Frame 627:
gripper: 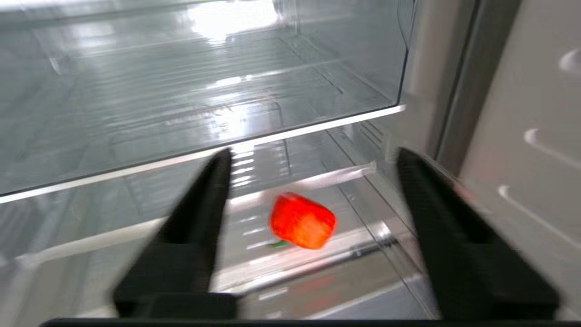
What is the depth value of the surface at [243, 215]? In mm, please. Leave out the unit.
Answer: 436
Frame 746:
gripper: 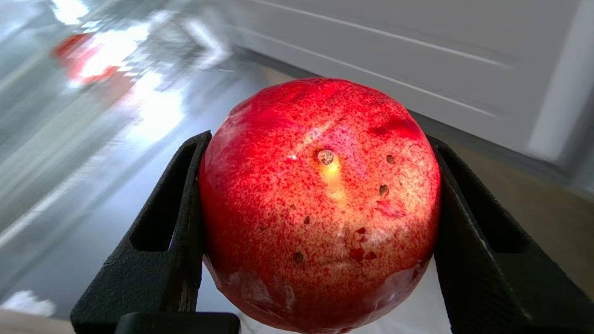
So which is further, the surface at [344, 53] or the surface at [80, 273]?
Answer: surface at [80, 273]
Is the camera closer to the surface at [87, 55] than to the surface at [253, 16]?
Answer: No
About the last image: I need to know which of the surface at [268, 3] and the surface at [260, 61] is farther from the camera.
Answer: surface at [260, 61]
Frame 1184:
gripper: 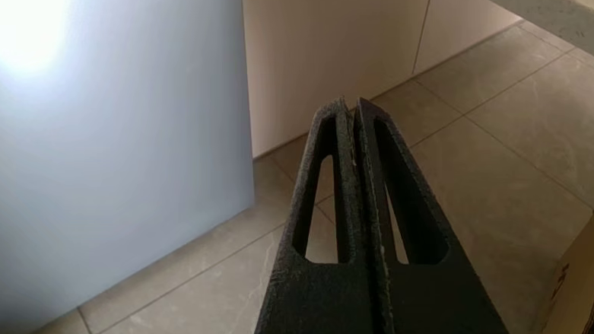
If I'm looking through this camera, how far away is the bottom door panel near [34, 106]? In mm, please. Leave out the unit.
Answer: 741
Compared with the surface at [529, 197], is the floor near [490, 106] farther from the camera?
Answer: Yes
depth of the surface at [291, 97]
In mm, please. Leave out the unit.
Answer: 1238
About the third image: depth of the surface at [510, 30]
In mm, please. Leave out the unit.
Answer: 1853
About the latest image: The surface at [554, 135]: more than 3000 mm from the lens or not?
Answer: No
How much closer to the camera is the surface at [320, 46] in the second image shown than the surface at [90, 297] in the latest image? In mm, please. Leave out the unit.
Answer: 781
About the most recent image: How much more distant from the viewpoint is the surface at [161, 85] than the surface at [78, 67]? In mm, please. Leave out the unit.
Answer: 117
